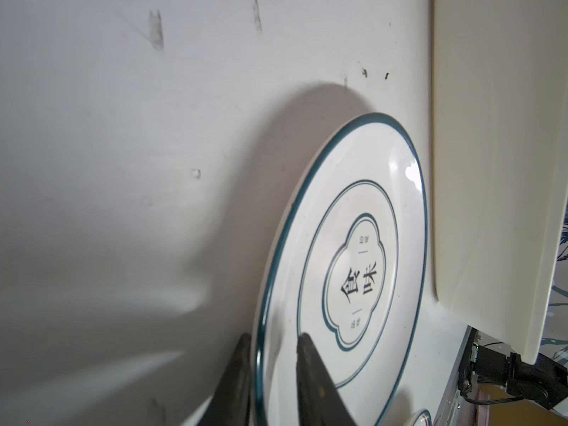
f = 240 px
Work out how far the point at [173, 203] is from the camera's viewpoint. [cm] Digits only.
6.9
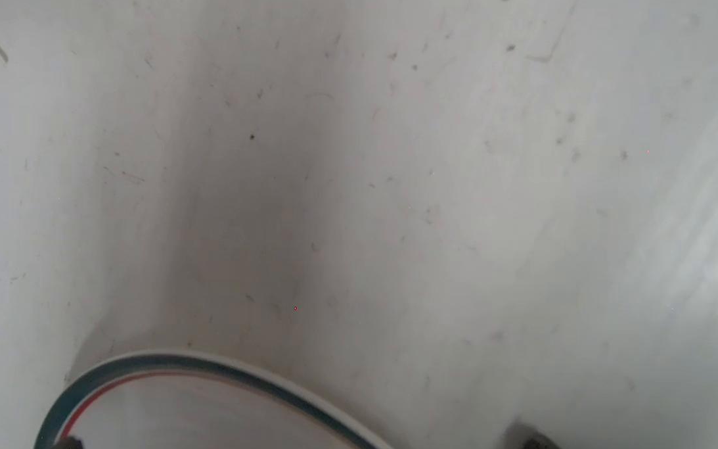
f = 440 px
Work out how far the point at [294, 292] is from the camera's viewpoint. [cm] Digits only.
11.4
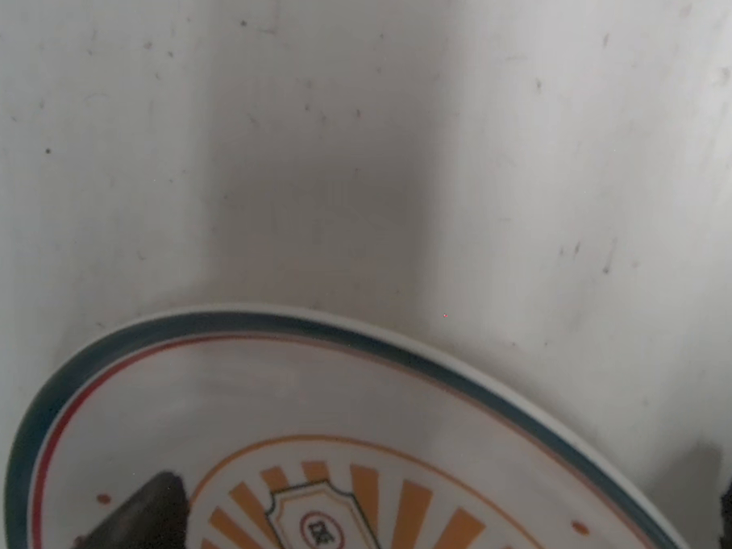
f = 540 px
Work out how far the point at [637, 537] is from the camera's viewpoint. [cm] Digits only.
10.3
